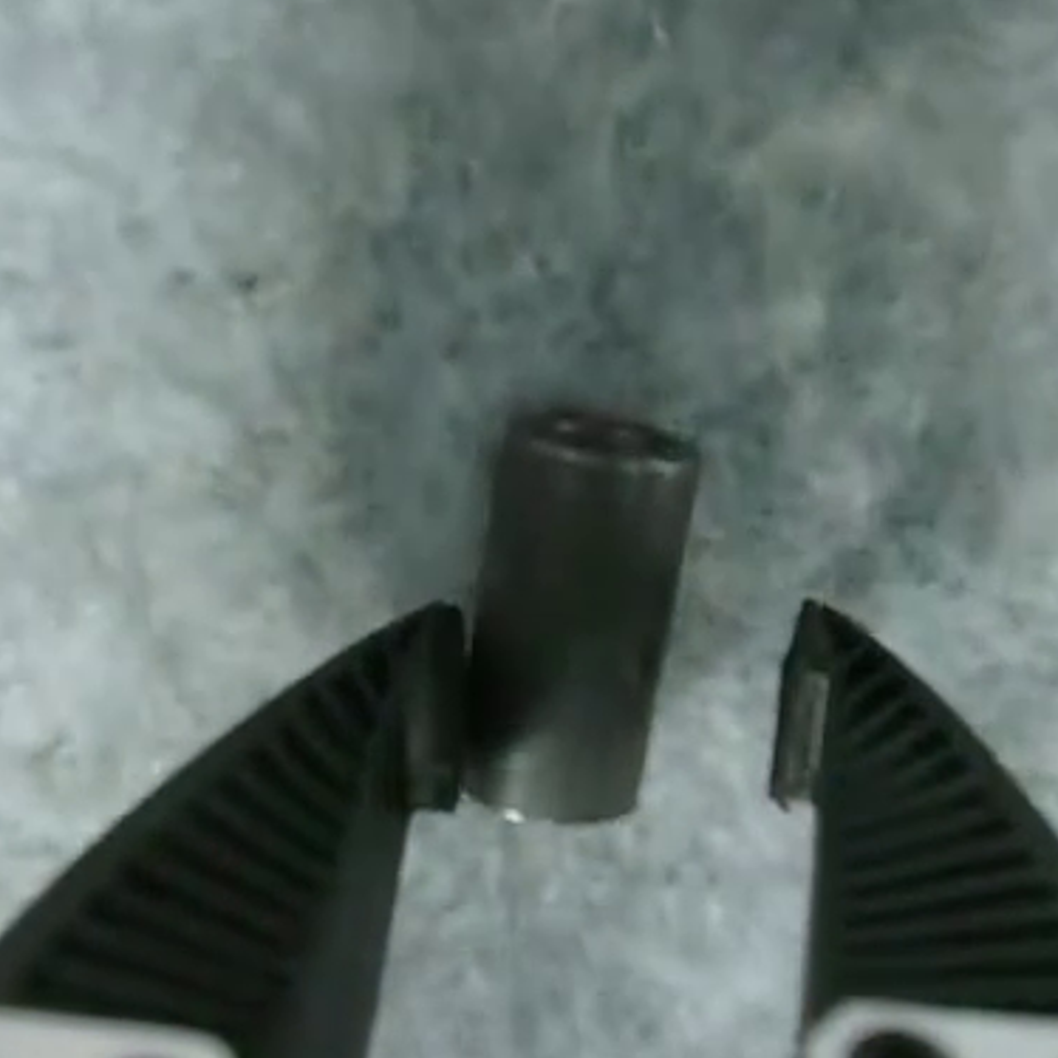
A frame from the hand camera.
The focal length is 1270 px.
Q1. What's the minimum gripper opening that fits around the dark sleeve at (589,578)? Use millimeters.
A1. 17 mm

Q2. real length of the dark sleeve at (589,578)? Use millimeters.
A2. 37 mm

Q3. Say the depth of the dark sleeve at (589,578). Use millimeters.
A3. 110 mm

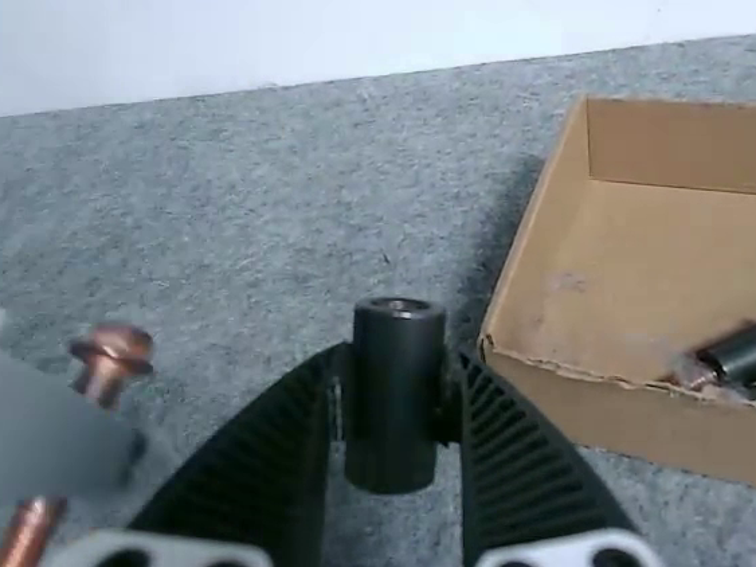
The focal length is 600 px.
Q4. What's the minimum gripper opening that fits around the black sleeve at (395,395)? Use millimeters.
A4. 20 mm

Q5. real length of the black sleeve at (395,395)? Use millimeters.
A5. 39 mm

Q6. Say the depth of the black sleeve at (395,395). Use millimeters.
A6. 119 mm

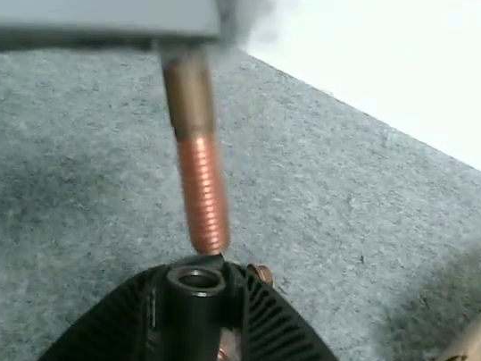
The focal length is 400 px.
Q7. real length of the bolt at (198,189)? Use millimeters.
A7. 48 mm

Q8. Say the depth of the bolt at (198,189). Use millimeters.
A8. 94 mm

